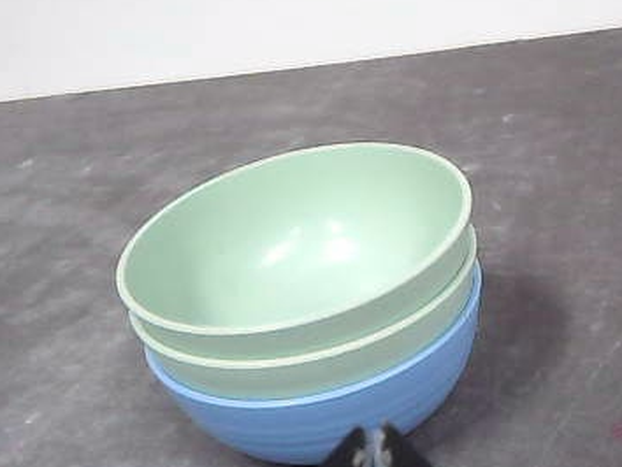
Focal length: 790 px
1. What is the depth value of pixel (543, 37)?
Somewhere near 74.0cm.
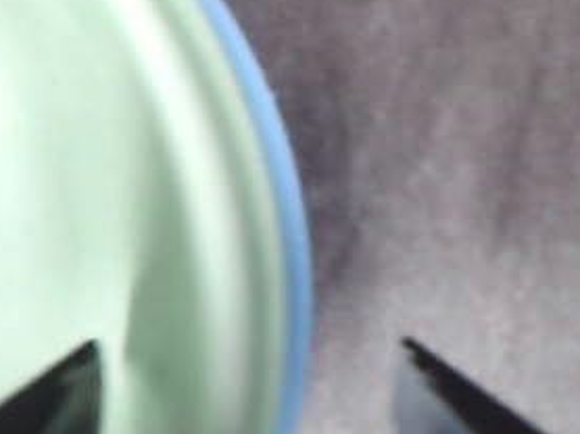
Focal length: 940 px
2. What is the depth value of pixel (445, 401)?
Somewhere near 11.1cm.
